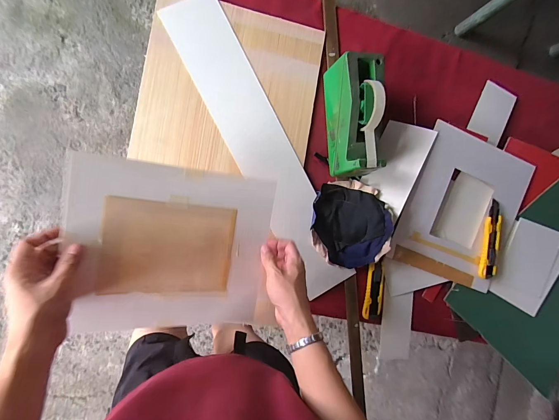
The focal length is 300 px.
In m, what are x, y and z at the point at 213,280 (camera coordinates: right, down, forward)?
(-0.106, 0.112, 0.490)

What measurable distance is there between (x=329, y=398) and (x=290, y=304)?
11.9cm

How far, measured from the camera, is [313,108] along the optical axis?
59.5 cm

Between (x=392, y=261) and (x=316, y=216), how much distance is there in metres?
0.181

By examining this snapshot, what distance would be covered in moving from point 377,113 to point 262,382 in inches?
17.25

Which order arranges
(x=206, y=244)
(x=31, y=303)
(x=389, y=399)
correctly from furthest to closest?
1. (x=389, y=399)
2. (x=206, y=244)
3. (x=31, y=303)

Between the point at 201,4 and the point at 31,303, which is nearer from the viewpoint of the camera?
the point at 31,303

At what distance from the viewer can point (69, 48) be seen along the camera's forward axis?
1.187 metres

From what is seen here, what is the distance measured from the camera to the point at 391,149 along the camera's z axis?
60.9cm

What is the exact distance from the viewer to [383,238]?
55.3 cm

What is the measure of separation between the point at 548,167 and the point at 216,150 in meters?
0.669

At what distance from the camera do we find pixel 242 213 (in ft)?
1.691

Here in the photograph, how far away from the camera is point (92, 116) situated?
120.7 centimetres

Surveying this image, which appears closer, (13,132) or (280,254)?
(280,254)

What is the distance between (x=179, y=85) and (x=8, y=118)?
104.3 cm

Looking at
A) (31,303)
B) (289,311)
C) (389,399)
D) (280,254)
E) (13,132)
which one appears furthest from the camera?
(389,399)

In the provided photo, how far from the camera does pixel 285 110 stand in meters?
0.583

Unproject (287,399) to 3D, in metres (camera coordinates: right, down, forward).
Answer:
(0.009, 0.232, 0.373)

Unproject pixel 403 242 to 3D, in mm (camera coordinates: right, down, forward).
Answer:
(246, 64, 603)

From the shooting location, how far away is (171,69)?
0.542 meters

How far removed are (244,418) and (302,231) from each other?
0.336m

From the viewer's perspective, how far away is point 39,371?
12.92 inches
